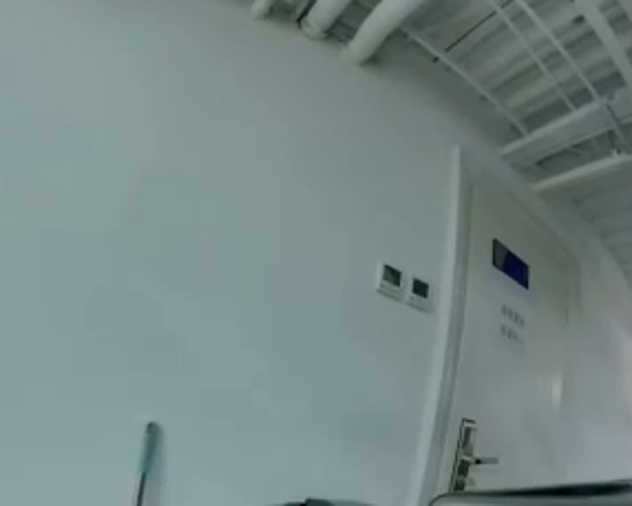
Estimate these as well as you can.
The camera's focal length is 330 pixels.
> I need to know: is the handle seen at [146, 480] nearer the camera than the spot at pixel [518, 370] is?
Yep.
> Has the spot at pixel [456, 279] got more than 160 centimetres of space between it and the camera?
Nope.
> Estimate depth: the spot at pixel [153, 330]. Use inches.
About 23.9 inches from the camera.
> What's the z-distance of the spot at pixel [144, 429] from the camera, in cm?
I'd estimate 53.7 centimetres.
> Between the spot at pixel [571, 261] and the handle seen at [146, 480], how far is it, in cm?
Somewhere around 217.9 centimetres.
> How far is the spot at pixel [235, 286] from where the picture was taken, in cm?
I'd estimate 71.7 centimetres.
